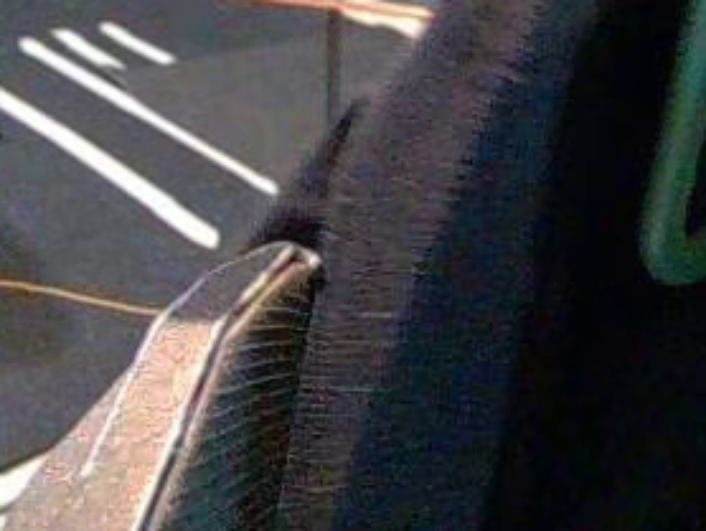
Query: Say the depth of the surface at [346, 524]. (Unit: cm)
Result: Around 9.2 cm.
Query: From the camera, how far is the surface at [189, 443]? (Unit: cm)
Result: I'd estimate 7.7 cm.
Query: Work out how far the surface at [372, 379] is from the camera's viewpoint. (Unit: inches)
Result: Close to 3.6 in.
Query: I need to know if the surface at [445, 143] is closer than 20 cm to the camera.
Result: Yes.
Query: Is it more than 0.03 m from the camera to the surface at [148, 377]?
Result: Yes.
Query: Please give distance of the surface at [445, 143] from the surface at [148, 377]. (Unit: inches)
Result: My estimate is 1.2 in.
